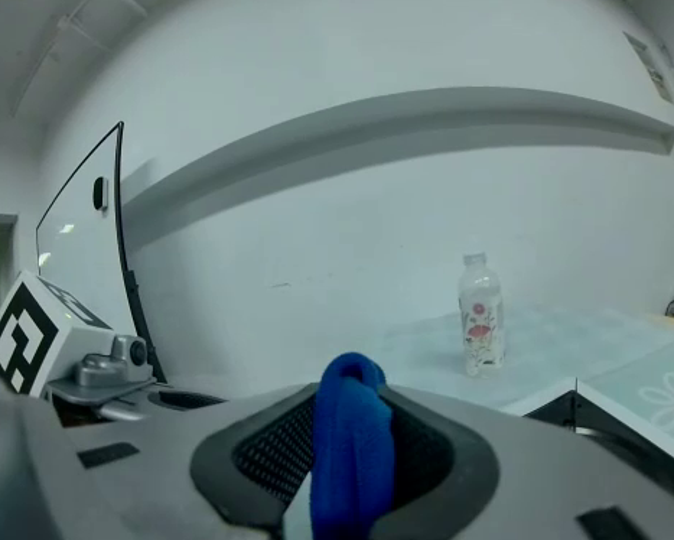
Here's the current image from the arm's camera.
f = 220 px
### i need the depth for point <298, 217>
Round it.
Around 76 cm.

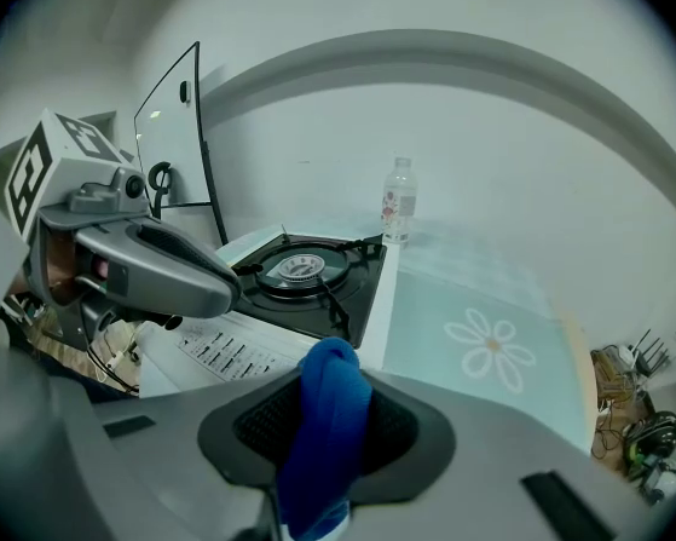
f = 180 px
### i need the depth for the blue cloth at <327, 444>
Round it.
Around 6 cm.

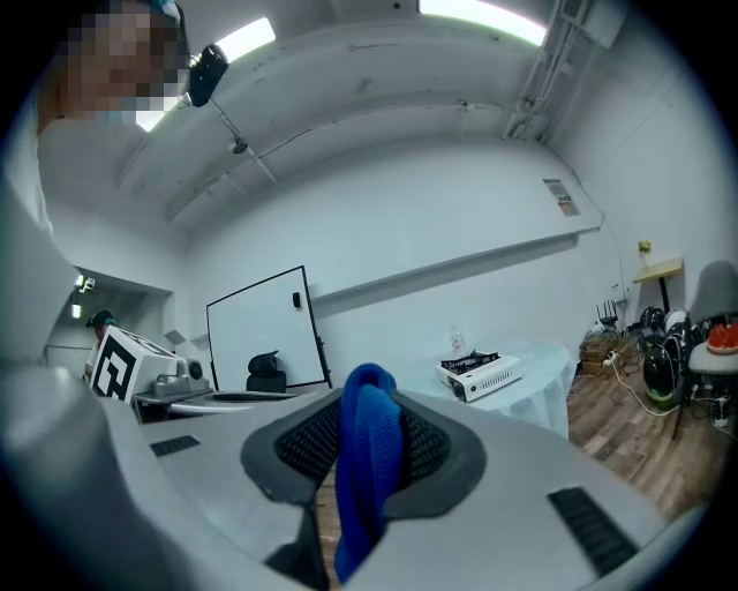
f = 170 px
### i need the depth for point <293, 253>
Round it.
Around 149 cm.

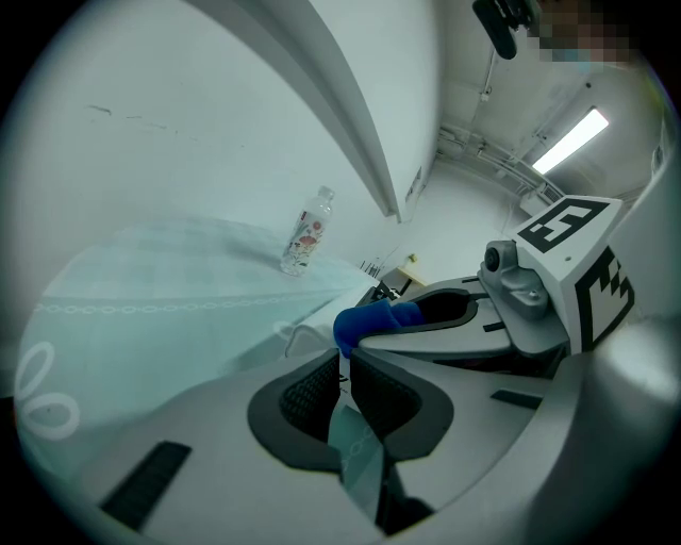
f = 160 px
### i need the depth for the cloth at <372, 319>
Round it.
Around 12 cm.

